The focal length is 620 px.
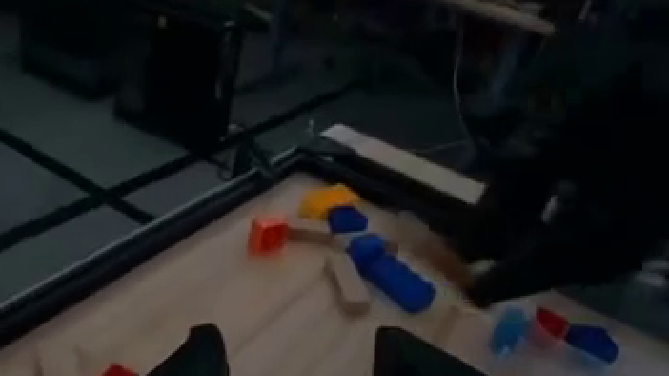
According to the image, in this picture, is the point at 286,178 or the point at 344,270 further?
the point at 286,178

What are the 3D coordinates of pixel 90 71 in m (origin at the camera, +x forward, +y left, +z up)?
(2.775, 1.118, 0.536)

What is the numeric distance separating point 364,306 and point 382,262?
6.6 centimetres

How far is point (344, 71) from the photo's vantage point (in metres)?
3.861

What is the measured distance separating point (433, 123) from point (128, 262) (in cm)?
304.5

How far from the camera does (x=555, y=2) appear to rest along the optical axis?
2910mm

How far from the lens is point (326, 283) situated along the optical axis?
60.1 centimetres

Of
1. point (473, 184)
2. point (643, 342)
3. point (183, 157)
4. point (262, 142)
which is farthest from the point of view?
point (262, 142)

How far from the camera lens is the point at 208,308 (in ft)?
1.717

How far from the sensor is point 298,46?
400.7cm

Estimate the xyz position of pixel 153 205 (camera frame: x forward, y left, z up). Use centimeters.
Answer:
(216.3, 64.9, -6.0)

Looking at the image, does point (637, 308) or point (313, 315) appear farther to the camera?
point (637, 308)

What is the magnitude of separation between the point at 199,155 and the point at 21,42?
1130 millimetres

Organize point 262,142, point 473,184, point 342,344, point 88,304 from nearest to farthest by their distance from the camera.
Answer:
1. point 88,304
2. point 342,344
3. point 473,184
4. point 262,142

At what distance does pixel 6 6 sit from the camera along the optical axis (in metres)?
3.498

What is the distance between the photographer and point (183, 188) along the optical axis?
7.621 ft

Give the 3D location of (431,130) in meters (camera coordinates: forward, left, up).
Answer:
(3.360, -0.494, 0.289)

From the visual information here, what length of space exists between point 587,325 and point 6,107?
8.462ft

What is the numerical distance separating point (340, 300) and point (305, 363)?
0.094 metres

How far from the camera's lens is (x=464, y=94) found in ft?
11.214

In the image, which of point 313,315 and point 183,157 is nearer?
point 313,315

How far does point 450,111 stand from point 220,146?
1.543 m

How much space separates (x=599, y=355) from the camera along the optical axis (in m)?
0.582
